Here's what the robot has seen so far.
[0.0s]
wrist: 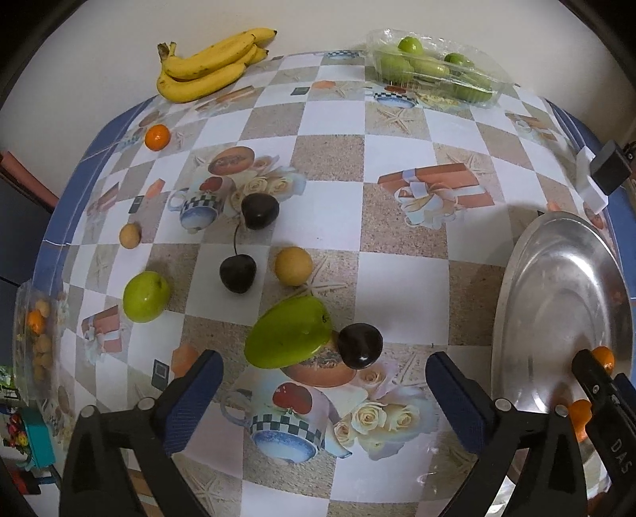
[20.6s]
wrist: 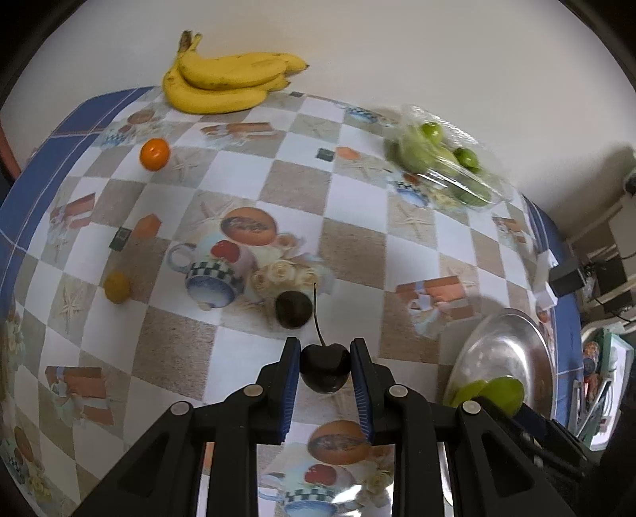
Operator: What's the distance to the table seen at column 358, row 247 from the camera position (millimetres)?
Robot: 227 millimetres
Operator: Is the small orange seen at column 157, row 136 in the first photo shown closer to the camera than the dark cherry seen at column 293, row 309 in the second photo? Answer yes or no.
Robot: no
